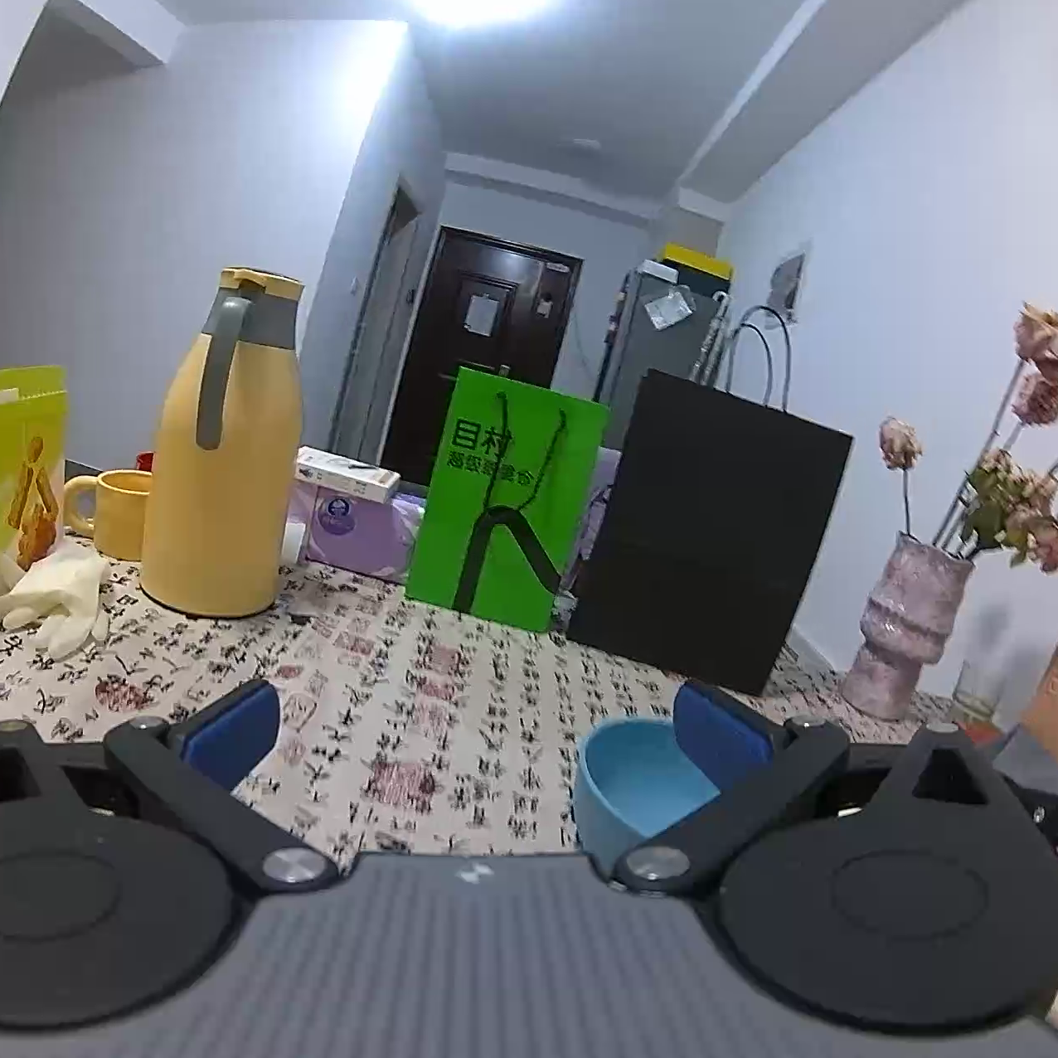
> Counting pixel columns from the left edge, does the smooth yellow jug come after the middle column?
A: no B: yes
A
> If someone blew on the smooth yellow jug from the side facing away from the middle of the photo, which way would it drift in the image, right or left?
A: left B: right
B
